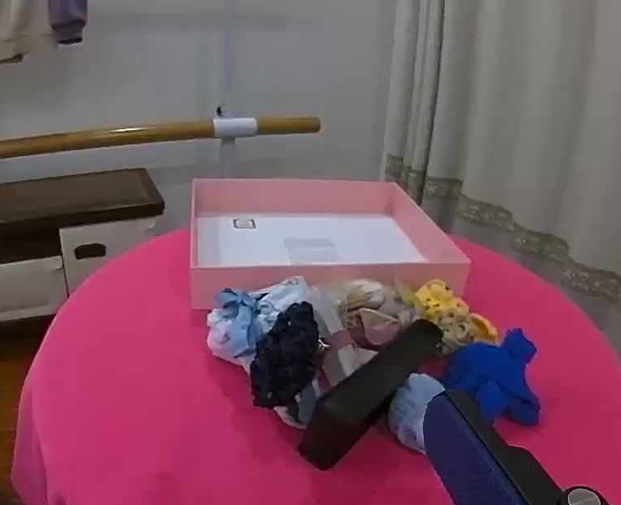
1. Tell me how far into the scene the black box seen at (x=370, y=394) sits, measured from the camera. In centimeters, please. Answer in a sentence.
The camera sees the black box seen at (x=370, y=394) at a depth of 34.2 cm.
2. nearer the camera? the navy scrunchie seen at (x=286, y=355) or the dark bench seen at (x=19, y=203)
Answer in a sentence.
Of the dark bench seen at (x=19, y=203) and the navy scrunchie seen at (x=286, y=355), the one nearer the lens is the navy scrunchie.
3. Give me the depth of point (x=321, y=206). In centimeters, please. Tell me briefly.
The camera sees point (x=321, y=206) at a depth of 69.4 cm.
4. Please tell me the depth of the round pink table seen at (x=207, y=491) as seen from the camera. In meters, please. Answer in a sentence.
Along the camera's viewing axis, the round pink table seen at (x=207, y=491) is 0.318 m out.
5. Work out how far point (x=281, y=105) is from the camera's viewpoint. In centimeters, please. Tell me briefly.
The depth of point (x=281, y=105) is 204.6 cm.
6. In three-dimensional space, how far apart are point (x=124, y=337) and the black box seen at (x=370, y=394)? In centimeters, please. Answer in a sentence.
The Euclidean distance from point (x=124, y=337) to the black box seen at (x=370, y=394) measures 24.0 cm.
